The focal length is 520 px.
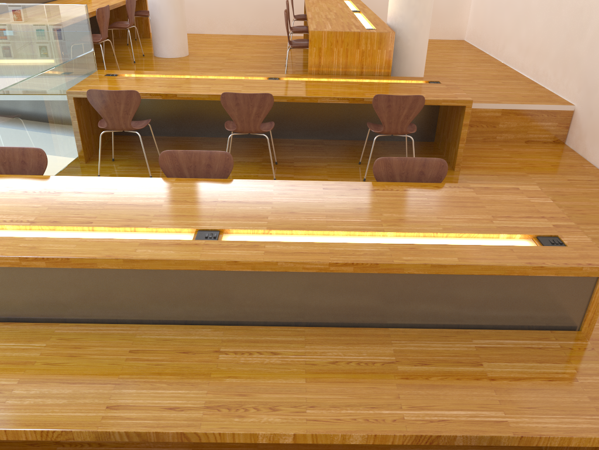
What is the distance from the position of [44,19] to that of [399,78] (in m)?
3.13

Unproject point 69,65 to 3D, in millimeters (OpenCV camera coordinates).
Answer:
(-1865, -1290, 4214)

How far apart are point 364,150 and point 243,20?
429 cm

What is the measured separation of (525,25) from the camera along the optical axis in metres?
5.98

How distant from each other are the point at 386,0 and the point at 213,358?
7.23m

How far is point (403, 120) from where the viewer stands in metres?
3.92

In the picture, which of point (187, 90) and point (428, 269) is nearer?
point (428, 269)

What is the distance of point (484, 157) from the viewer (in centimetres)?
466

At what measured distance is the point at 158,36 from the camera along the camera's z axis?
6263 mm

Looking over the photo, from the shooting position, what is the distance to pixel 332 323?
2.12 m

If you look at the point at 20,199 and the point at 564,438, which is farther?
the point at 20,199

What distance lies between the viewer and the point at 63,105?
4148 millimetres

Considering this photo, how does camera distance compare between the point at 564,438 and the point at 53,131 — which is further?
the point at 53,131

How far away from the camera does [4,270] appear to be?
1992 millimetres

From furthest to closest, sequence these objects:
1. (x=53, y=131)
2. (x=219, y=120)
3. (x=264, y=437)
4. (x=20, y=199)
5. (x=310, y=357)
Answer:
(x=219, y=120), (x=53, y=131), (x=20, y=199), (x=310, y=357), (x=264, y=437)

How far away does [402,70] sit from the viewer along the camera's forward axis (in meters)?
5.15

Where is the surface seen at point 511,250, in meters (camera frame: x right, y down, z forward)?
(0.85, 0.10, 2.07)

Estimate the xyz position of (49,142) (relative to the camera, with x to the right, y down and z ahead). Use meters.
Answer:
(-1.91, -0.63, 3.97)

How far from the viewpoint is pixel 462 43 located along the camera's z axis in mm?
7798

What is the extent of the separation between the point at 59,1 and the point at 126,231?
521cm

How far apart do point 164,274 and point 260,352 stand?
477mm

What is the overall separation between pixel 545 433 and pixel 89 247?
1.75 m

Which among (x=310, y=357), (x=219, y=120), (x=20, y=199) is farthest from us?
(x=219, y=120)
